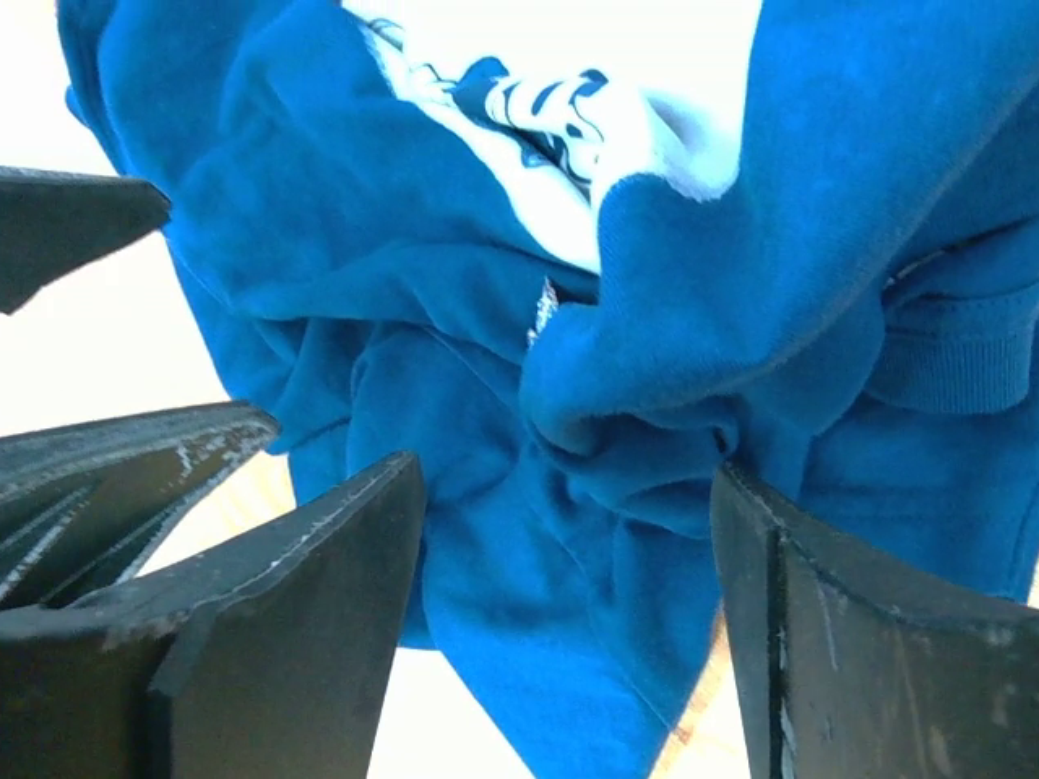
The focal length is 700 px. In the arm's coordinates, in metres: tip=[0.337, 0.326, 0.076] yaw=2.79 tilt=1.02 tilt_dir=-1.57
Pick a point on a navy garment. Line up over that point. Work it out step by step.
Navy garment: at (802, 333)
Going straight down, the gripper lands at: (564, 469)
Offset right in the picture ≈ 0.055 m
Offset up in the picture ≈ 0.023 m
Picture right, in the arm's axes = (cos(yaw), sin(yaw)) = (cos(2.79), sin(2.79)) = (-0.939, 0.344)
Picture up, in the arm's axes = (-sin(yaw), cos(yaw)) = (-0.344, -0.939)
Move = offset right * picture right + offset up * picture up = 0.055 * (-0.939, 0.344) + 0.023 * (-0.344, -0.939) = (-0.060, -0.003) m
Goal = tip + move = (0.337, 0.326) + (-0.060, -0.003) = (0.277, 0.323) m
Distance to move = sqrt((-0.060)^2 + (-0.003)^2) = 0.060 m
Lined up before the move (within 0.02 m)? 0.060 >= 0.02, so no
